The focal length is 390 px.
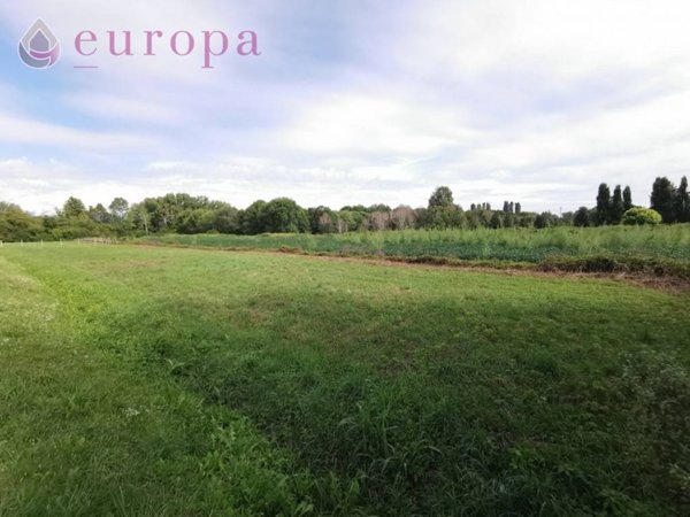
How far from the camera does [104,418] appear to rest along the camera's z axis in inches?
144

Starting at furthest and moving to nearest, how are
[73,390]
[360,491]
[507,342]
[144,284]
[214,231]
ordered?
[214,231], [144,284], [507,342], [73,390], [360,491]

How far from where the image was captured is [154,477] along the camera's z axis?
290 centimetres

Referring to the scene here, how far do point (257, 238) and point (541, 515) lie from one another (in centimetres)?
3765

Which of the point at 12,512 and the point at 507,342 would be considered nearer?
the point at 12,512

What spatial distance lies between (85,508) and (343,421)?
202 centimetres

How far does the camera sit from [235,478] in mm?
3059

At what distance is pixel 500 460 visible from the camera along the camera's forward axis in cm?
328

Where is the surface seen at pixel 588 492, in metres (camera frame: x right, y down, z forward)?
(1.78, 1.71, 2.85)

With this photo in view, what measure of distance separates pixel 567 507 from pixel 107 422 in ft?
12.6

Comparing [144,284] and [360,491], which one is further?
[144,284]

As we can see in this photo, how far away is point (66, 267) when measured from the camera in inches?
642

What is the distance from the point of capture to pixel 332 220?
232 feet

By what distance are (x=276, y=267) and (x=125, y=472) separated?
1271 centimetres

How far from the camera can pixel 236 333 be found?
628 cm

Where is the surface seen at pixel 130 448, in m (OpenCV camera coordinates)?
(-1.77, 1.57, 3.22)

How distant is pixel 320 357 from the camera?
5.28 m

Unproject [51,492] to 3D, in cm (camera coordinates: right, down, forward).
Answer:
(-191, 152, 254)

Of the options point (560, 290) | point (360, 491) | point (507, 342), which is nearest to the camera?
point (360, 491)

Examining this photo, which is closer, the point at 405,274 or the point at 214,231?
the point at 405,274

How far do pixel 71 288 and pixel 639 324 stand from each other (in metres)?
13.2

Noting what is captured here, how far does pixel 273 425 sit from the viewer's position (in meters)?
3.92

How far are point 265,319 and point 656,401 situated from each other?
5.66m
